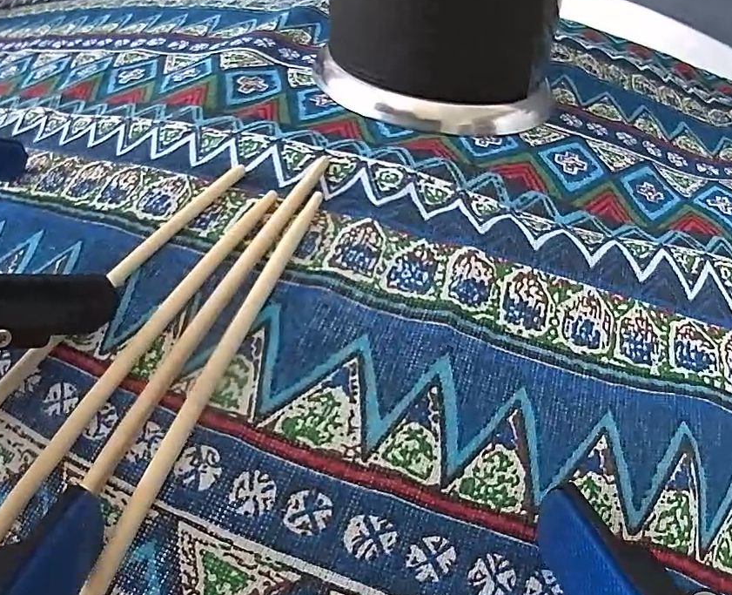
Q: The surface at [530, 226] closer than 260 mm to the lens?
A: Yes.
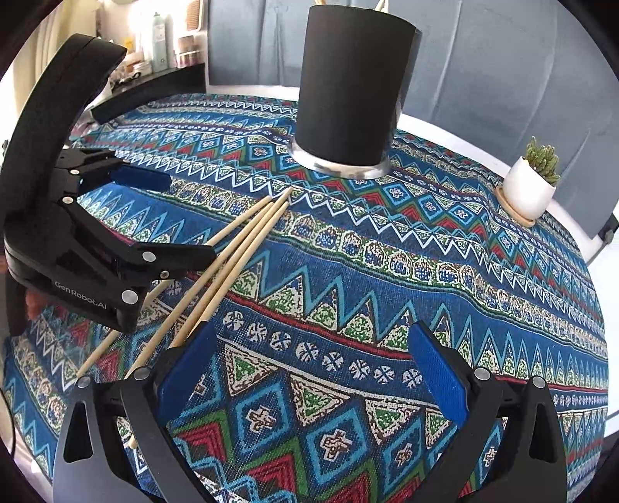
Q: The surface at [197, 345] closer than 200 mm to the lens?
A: Yes.
